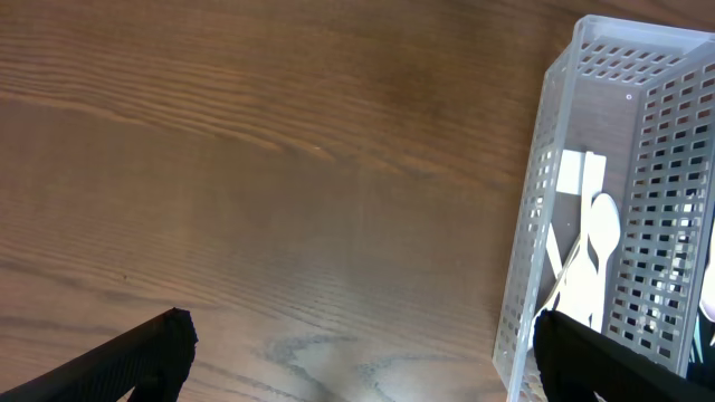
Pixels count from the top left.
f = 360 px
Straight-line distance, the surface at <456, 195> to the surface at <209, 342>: thirty-one centimetres.
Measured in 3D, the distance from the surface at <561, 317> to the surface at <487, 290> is thirty-two centimetres.
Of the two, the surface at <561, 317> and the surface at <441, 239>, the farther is the surface at <441, 239>.
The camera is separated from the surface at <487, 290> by thirty-eight centimetres.
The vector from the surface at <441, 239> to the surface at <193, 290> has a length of twenty-eight centimetres.
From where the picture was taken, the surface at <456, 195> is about thirty-nine centimetres away.
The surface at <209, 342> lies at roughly forty centimetres from the camera.
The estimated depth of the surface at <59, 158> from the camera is forty-two centimetres.
